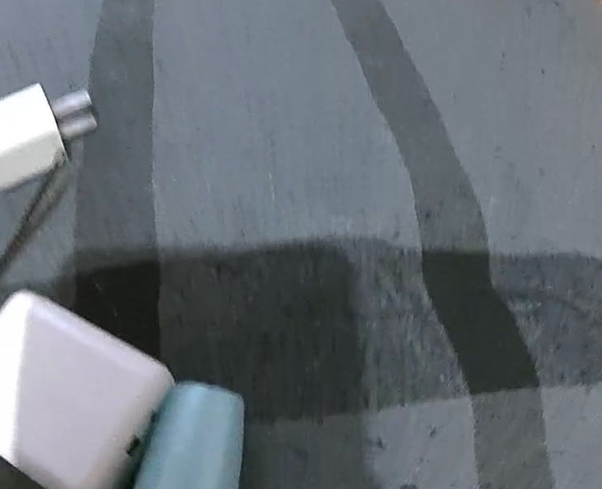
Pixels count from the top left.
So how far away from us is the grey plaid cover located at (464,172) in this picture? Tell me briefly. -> It's 0.189 m away.
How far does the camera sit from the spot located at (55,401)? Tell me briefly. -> Somewhere near 0.105 m.
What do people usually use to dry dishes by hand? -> A tea towel
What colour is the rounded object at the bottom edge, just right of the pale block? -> Muted teal blue
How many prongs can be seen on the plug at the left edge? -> Two prongs can be seen on the plug.
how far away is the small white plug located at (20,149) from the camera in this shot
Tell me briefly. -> Somewhere near 0.153 m.
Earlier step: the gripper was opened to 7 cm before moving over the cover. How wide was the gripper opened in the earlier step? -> 7 cm
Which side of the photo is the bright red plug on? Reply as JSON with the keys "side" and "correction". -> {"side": "left", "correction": "The plug is white, not bright red."}
